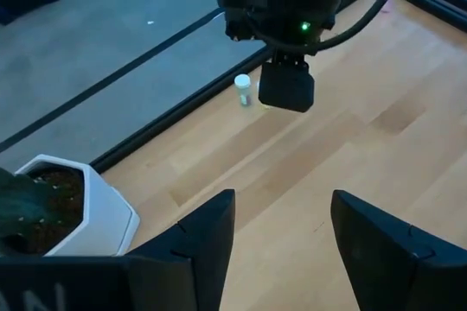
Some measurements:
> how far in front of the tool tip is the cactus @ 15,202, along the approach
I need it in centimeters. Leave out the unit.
15.8
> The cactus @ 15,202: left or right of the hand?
left
